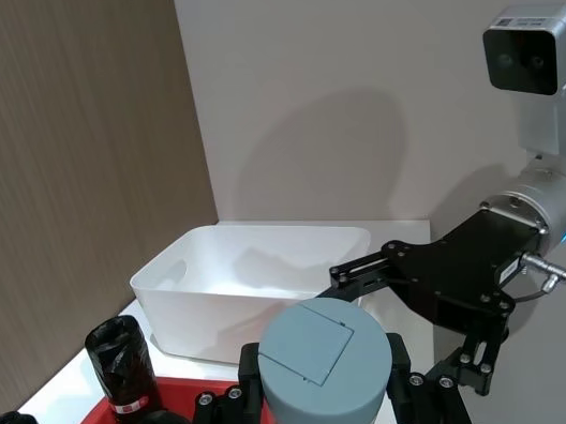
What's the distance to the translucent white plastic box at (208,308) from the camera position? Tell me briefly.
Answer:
Looks like 511 mm.
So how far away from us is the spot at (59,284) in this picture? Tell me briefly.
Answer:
Depth: 593 mm.
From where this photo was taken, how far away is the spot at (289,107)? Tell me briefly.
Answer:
About 877 mm.
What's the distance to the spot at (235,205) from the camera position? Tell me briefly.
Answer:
1005 mm.
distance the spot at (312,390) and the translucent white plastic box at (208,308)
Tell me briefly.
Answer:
I'd say 376 mm.
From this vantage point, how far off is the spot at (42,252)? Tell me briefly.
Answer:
The spot at (42,252) sits about 568 mm away.
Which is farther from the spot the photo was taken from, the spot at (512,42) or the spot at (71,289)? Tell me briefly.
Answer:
The more distant is the spot at (71,289).
